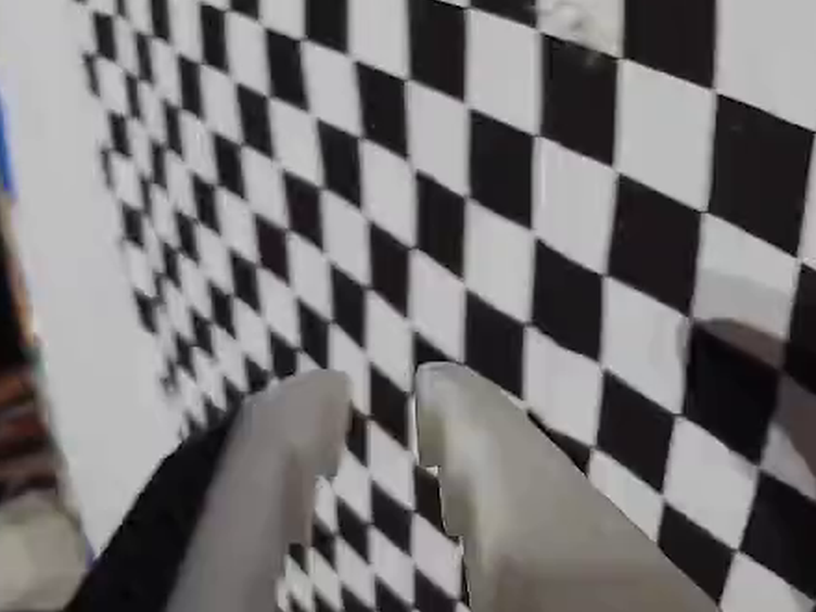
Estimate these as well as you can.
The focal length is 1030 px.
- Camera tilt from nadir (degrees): 59
